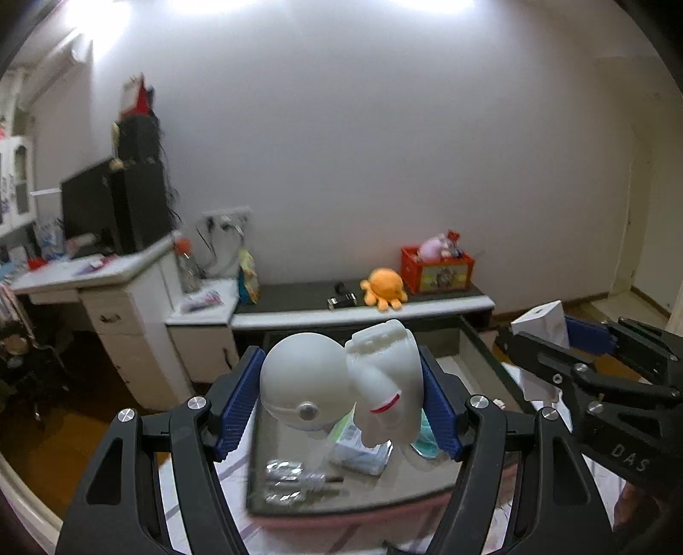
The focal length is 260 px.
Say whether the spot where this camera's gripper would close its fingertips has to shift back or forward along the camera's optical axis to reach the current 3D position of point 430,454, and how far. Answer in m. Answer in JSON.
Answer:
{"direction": "forward", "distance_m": 0.084}

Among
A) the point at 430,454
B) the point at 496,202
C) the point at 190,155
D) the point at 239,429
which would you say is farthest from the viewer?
the point at 496,202

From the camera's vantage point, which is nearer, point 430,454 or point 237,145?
point 430,454

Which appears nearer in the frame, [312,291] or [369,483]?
[369,483]

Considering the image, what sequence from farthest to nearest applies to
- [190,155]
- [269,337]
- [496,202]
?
[496,202] > [190,155] > [269,337]

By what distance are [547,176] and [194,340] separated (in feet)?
7.286

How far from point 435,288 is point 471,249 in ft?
1.389

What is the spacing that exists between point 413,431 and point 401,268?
131.1 centimetres

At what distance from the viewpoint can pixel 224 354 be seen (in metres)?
1.015

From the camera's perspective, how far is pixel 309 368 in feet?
0.304

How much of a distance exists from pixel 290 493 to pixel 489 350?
27.8cm

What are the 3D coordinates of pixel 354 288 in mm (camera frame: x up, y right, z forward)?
(-37, 88, 1252)

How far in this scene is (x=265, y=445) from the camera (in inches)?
8.51

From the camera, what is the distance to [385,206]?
1.223 m

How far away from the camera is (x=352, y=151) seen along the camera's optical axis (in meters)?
1.100

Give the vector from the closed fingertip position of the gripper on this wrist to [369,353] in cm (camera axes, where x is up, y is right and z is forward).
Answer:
(0.6, 1.4, -3.0)

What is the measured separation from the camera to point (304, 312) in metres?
1.061

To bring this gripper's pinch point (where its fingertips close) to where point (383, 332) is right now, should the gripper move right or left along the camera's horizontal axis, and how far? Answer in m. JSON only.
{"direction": "right", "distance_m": 0.020}

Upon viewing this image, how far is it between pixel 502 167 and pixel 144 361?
6.619 ft

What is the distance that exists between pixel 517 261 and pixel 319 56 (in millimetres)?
1658

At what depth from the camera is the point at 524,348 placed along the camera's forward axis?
4.21 inches

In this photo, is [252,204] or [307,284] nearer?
[252,204]

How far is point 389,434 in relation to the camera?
0.298 feet

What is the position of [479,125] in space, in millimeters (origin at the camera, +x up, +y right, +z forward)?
(834, 769, 1071)

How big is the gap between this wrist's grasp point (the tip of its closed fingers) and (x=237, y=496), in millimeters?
201

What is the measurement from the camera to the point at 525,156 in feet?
3.770

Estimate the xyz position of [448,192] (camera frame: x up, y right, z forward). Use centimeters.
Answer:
(45.7, 58.2, 122.0)
